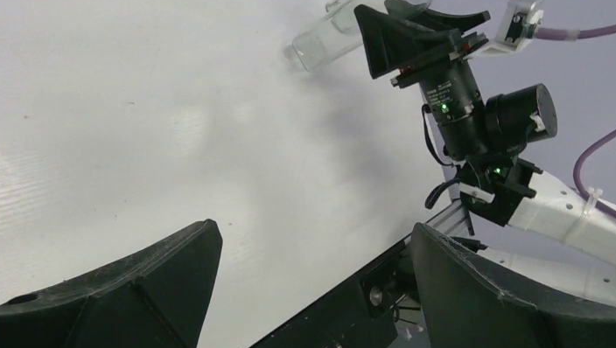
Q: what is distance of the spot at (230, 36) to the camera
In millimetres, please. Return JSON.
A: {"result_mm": 503}
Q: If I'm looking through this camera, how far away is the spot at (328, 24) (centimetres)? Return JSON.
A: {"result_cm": 58.0}
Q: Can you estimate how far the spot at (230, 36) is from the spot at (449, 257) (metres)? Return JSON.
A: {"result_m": 0.470}
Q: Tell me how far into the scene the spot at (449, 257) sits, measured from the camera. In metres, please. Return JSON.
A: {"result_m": 0.101}
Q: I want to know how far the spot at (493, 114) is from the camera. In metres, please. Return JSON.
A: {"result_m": 0.392}
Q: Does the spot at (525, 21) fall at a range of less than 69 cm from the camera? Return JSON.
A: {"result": true}
